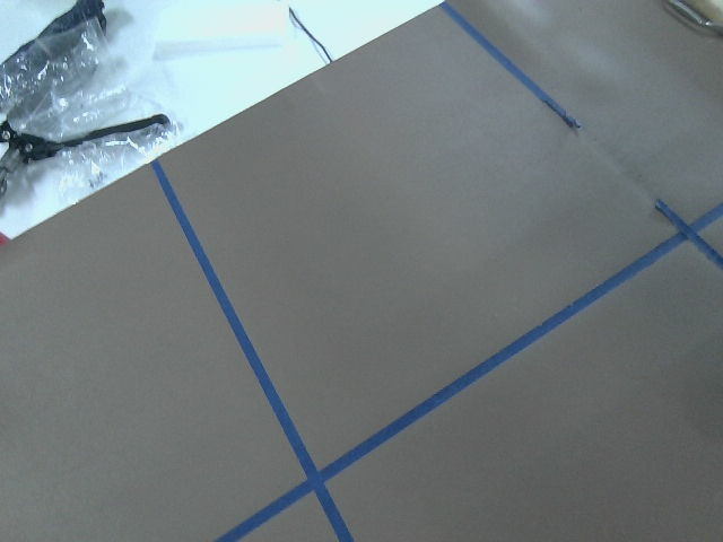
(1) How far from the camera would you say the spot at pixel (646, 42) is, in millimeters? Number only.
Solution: 594
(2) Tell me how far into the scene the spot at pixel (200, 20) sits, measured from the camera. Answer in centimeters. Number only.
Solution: 83.9
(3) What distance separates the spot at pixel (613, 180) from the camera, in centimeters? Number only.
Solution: 52.5
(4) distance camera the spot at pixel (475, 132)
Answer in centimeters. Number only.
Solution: 57.0
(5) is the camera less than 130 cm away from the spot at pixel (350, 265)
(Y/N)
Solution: Y.
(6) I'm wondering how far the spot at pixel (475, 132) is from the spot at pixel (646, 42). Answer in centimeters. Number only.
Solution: 23.1
